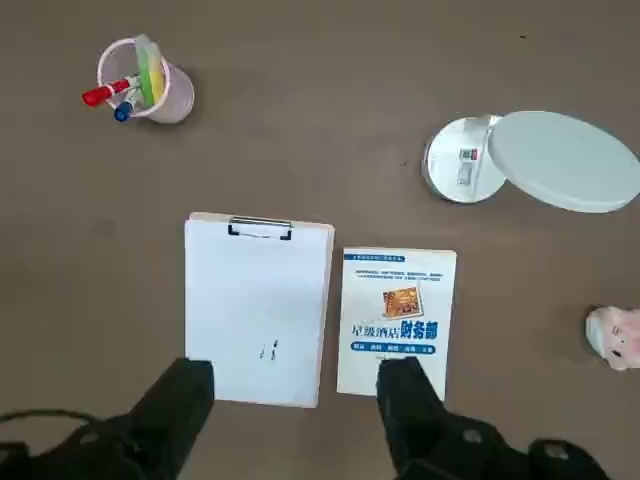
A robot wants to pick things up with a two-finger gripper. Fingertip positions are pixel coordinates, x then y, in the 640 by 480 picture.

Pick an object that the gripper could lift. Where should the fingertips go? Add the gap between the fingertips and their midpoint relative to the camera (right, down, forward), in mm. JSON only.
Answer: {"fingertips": [[101, 114], [102, 33]], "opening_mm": 90, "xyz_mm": [-260, -200, 452]}

